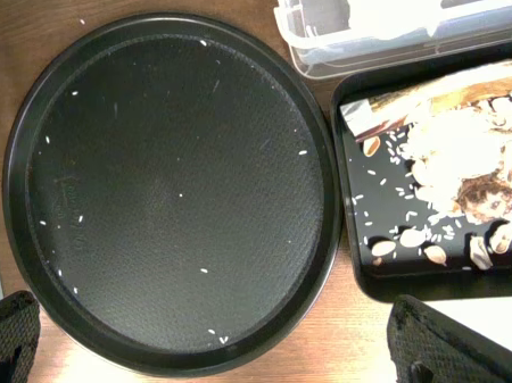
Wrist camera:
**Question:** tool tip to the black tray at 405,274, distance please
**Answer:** roughly 28.7 centimetres

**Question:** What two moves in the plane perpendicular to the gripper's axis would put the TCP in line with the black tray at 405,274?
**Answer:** 16.8 centimetres right / 13.9 centimetres down

